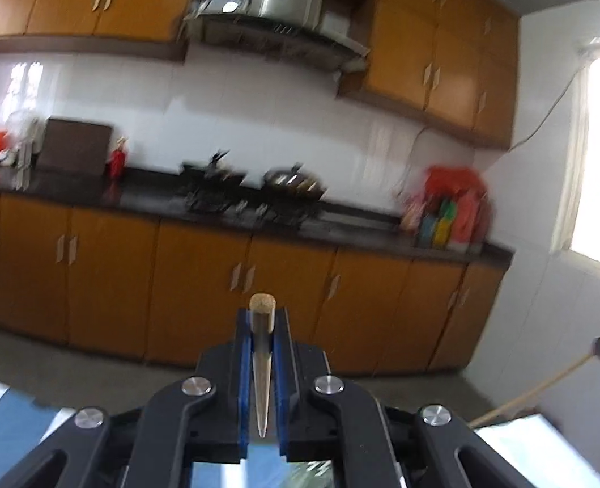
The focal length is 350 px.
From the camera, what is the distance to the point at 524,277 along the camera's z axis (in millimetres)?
1681

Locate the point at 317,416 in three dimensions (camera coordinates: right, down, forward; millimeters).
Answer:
(5, 39, 72)

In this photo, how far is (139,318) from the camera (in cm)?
134.8

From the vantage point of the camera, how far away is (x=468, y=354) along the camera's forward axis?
1.926 meters

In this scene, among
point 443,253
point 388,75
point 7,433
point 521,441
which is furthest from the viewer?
point 443,253

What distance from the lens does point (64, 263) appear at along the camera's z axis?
1194 millimetres

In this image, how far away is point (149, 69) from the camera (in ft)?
5.127

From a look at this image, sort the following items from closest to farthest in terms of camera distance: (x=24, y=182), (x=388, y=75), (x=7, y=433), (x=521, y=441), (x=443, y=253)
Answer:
(x=7, y=433), (x=521, y=441), (x=24, y=182), (x=388, y=75), (x=443, y=253)

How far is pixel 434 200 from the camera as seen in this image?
6.723 feet

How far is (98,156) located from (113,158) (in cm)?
9.1

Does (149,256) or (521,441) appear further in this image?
(149,256)

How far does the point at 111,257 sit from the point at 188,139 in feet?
2.605

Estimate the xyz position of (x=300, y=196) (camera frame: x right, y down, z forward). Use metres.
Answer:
(0.001, -0.217, 1.592)

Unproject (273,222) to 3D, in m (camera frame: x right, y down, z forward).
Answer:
(-0.114, -0.091, 1.493)

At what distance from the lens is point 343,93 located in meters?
1.793

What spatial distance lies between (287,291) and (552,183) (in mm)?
1566

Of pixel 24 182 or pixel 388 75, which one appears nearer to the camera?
pixel 24 182

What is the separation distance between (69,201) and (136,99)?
29.73 inches

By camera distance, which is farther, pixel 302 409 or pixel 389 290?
pixel 389 290

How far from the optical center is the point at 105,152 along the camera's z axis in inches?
61.51

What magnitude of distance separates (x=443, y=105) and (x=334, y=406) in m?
1.925

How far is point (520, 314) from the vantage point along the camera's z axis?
165.5cm

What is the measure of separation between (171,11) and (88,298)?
1.310 metres
